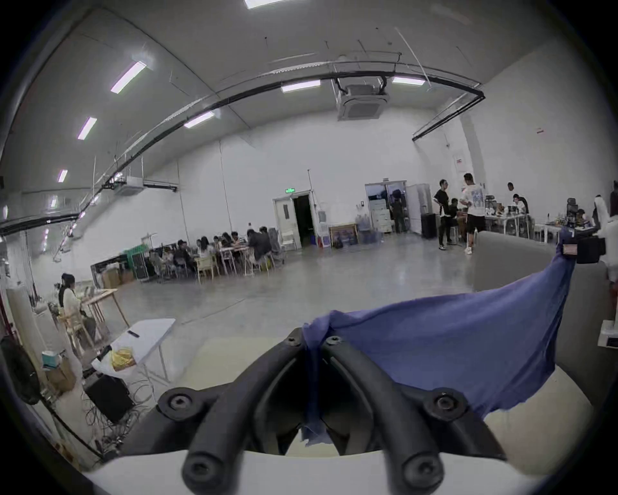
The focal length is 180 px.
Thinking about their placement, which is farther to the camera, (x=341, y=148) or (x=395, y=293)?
(x=341, y=148)

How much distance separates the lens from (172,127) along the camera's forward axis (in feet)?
8.413

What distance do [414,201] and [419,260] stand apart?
322.9cm

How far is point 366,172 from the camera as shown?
6327 mm

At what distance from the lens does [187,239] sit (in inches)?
283.69

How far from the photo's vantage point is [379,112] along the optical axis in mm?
3131

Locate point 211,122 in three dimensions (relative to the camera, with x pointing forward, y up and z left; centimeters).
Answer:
(499.9, 451.8, 351.0)

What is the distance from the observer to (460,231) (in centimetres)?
416.3

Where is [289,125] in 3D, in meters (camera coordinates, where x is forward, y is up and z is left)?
(6.105, 4.783, 0.756)

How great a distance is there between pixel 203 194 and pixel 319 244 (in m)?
5.377

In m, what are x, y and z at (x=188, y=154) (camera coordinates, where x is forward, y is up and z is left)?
(6.507, 4.307, 5.520)

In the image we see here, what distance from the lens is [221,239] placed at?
5.989 metres

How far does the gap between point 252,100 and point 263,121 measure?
153.5cm

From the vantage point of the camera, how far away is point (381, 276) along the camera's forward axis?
10.771 ft

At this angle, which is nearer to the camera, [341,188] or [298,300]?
[298,300]

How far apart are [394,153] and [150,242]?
40.364 ft

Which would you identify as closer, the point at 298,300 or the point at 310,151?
the point at 298,300

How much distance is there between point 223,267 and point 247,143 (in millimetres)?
4922

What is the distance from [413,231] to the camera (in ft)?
20.965

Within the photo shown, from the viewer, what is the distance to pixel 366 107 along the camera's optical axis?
2923mm

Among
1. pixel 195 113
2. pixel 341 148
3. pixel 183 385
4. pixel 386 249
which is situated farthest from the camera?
pixel 341 148

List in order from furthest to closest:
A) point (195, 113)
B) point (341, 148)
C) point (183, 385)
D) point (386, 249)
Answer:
point (341, 148) > point (386, 249) > point (195, 113) > point (183, 385)

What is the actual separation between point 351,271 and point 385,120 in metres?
6.340
